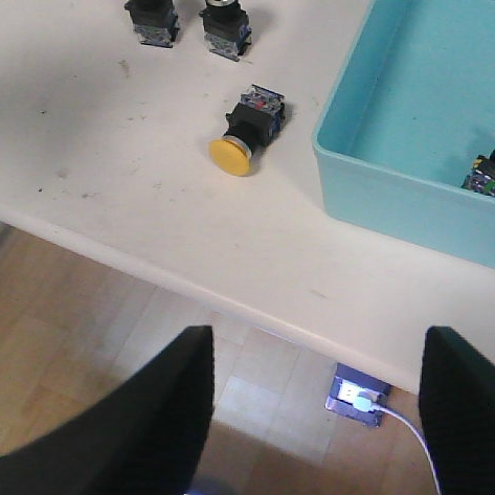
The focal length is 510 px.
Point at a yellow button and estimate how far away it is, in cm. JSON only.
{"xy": [230, 157], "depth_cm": 42.5}
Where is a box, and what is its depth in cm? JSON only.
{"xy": [437, 75], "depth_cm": 49.2}
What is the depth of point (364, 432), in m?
1.085
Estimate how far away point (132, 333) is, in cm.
113.3
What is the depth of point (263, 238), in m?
0.418
